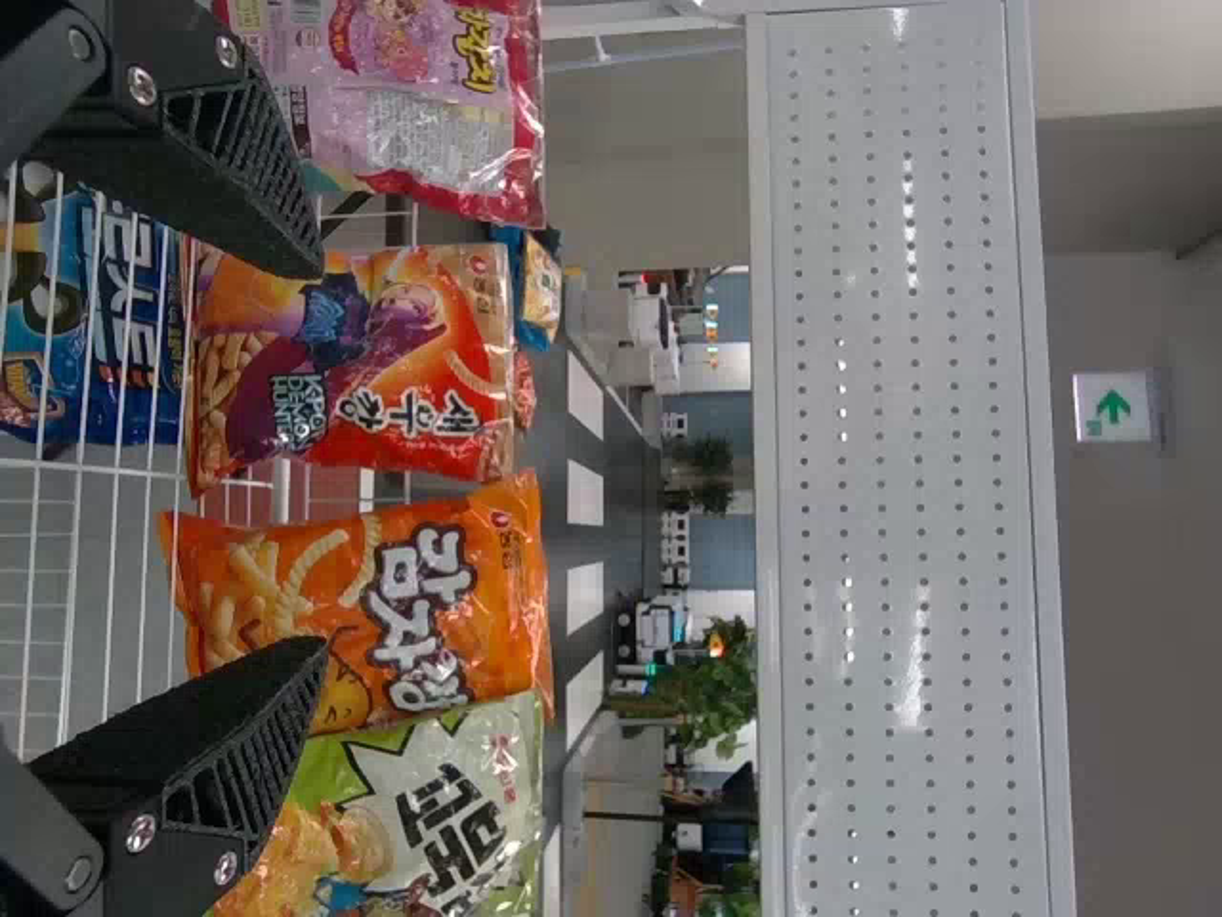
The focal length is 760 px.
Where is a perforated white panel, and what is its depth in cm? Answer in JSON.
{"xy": [898, 459], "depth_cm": 48.4}
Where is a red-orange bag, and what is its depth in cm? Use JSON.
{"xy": [344, 363], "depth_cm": 44.8}
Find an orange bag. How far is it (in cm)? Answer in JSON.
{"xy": [363, 593], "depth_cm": 44.7}
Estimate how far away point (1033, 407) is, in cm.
47.7
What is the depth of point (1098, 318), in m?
2.240
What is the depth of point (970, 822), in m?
0.453
